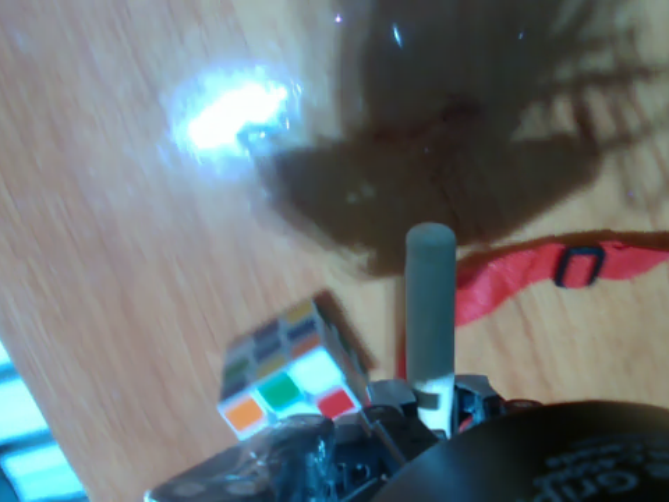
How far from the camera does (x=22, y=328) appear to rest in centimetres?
31.2

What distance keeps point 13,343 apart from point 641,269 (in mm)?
317

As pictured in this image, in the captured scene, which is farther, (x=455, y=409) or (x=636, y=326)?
(x=636, y=326)

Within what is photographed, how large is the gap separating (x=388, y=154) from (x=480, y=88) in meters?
0.050

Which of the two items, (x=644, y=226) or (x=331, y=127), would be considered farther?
(x=644, y=226)

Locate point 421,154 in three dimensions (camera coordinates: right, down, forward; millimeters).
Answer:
(41, -45, 297)

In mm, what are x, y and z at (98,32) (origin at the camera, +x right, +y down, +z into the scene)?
(-101, -93, 268)

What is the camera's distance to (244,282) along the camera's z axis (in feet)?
1.026

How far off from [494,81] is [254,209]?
12.5 centimetres

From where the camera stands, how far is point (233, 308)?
318mm

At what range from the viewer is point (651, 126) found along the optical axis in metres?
0.300

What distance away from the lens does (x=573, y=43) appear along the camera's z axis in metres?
0.285

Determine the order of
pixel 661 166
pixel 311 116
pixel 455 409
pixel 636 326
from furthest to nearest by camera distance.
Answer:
pixel 636 326 → pixel 661 166 → pixel 311 116 → pixel 455 409

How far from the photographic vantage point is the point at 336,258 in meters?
0.312

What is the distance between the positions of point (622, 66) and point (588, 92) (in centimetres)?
1.8

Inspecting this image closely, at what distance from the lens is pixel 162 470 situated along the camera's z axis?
0.349m

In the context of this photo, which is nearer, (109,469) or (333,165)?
(333,165)

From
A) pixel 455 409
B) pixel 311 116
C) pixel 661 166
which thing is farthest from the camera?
pixel 661 166

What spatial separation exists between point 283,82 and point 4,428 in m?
0.235

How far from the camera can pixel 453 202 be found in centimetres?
30.6

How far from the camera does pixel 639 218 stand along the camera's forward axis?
12.44 inches

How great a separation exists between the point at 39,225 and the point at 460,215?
20.1 centimetres

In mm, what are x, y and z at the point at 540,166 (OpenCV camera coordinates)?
(97, -40, 303)
